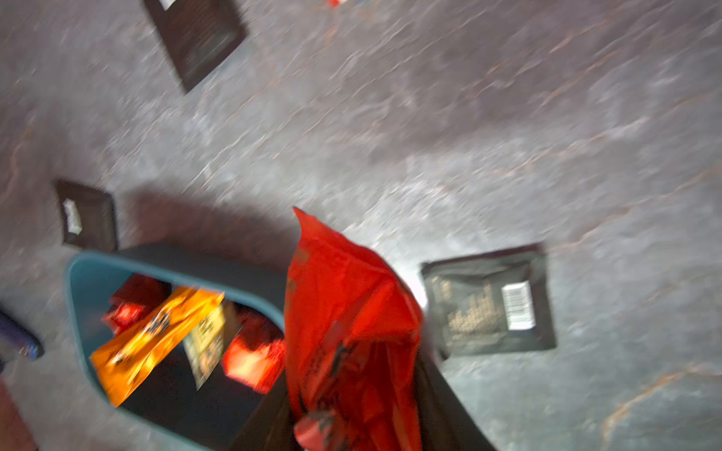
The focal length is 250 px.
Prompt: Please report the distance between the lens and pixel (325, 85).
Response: 19.9 cm.

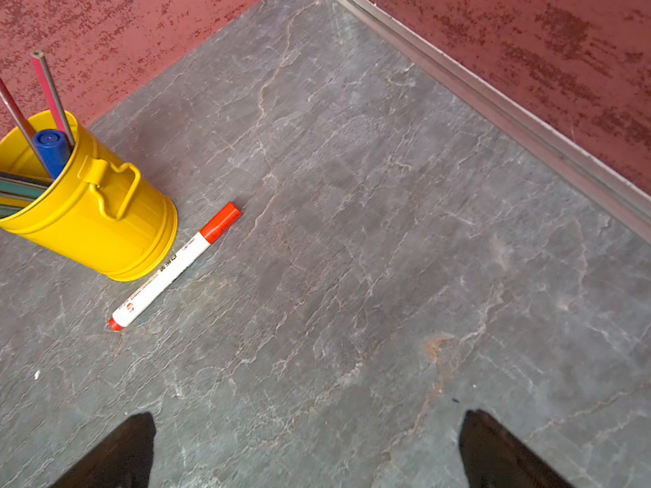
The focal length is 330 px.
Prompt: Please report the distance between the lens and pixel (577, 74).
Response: 26.3 cm.

